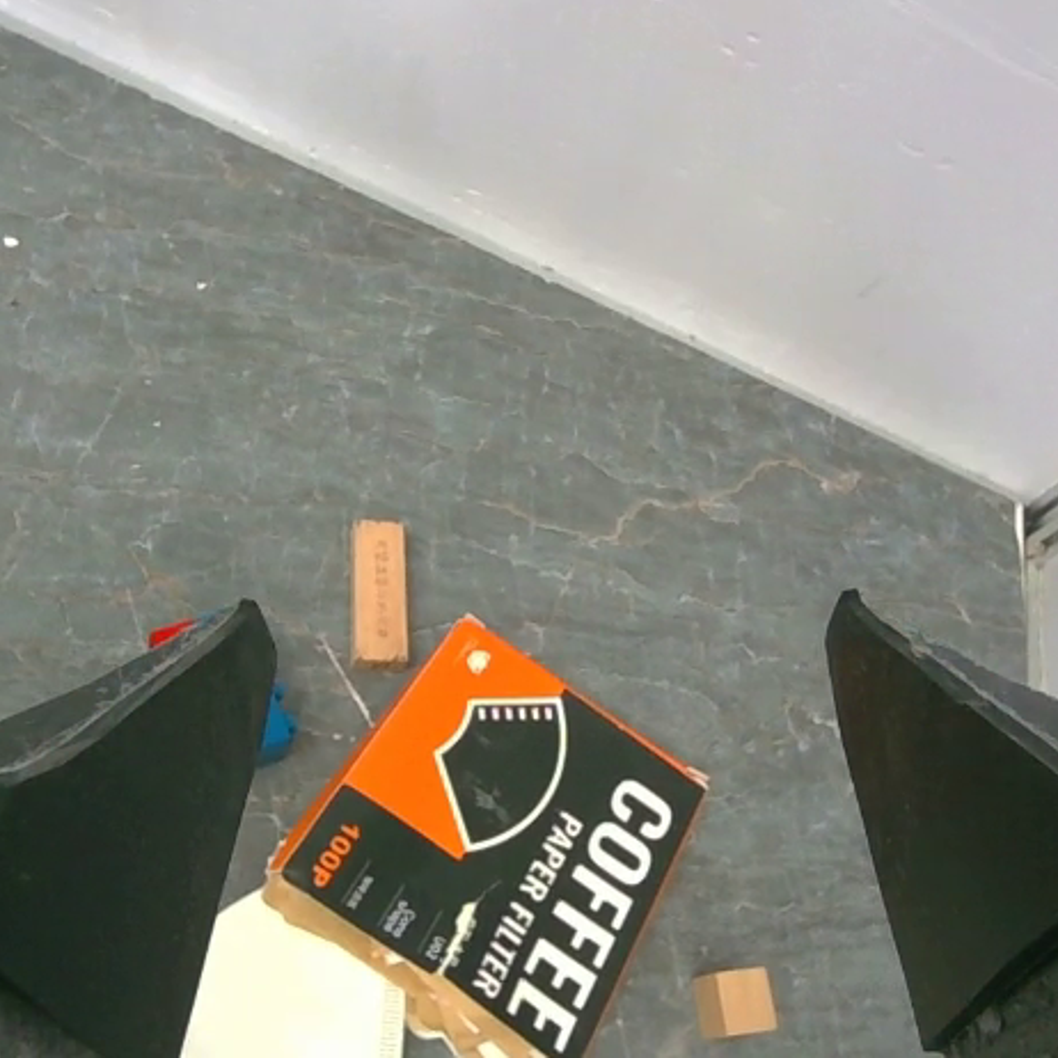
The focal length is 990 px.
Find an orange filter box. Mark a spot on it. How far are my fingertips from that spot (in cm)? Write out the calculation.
Where the fingertips would meet: at (547, 623), depth ≈ 15.0 cm
Orange filter box: at (479, 853), depth ≈ 38.6 cm
Forward = object depth - fingertip depth = 38.6 - 15.0 = 23.6 cm
Right of the fingertips ≈ -2.9 cm
Down from the fingertips ≈ 11.7 cm
Straight-line distance = sqrt(forward^2 + right^2 + down^2) = sqrt(23.6^2 + (-2.9)^2 + 11.7^2) = 26.5 cm
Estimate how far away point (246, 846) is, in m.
0.41
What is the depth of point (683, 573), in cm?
55.7
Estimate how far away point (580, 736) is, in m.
0.42
